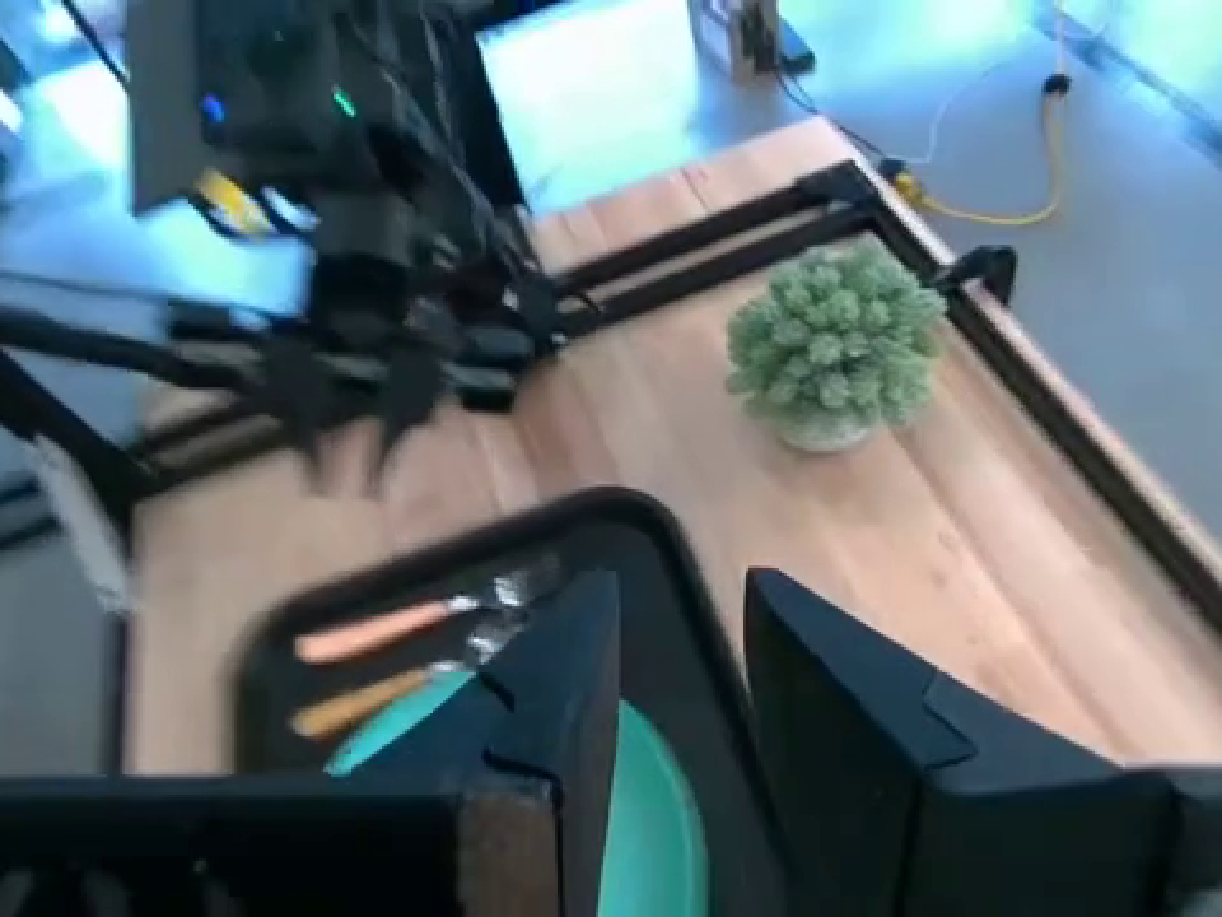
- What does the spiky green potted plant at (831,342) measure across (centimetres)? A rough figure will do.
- 13 centimetres
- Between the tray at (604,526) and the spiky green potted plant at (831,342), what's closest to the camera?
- the spiky green potted plant
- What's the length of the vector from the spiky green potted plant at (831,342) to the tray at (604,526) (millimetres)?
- 218 millimetres
